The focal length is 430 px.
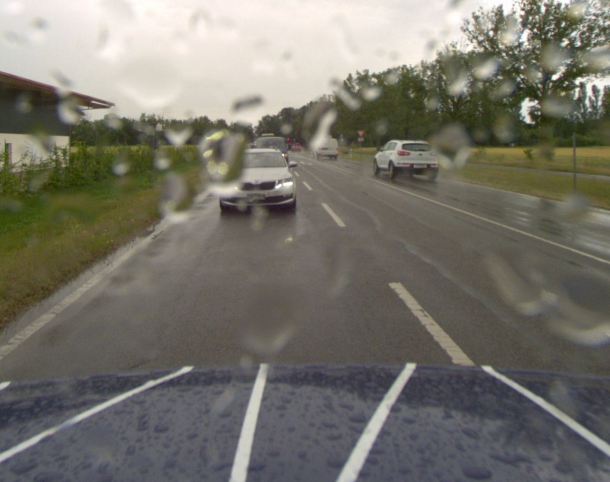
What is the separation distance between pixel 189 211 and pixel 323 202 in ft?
11.8

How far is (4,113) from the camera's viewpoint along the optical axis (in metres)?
35.3

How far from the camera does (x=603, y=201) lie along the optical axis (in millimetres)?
13271

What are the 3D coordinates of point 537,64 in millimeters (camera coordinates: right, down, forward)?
(15269, -11663, 28260)

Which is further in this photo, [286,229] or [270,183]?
[270,183]

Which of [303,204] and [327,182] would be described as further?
[327,182]

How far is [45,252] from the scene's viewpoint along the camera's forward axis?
6.72m

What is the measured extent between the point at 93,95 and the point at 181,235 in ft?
139

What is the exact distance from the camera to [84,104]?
4789 centimetres

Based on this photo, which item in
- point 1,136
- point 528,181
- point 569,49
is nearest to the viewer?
point 528,181

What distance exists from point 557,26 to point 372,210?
79.3ft

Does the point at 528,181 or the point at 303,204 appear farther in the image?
the point at 528,181

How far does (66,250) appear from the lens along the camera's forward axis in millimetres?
6391

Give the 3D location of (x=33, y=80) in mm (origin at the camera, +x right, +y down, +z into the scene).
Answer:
(-21660, -12467, 30706)

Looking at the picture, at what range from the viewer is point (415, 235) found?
25.7ft

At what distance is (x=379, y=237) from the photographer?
7664 mm

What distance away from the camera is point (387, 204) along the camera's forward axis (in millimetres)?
11413

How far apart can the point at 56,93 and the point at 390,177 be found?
124ft

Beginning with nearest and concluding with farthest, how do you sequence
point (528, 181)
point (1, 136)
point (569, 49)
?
point (528, 181) → point (569, 49) → point (1, 136)

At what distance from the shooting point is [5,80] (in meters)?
28.3

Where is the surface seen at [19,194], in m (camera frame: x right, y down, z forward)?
(-8.69, -1.34, 12.41)

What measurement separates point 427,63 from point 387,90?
1960cm

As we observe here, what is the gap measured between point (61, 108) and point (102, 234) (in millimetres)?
47757
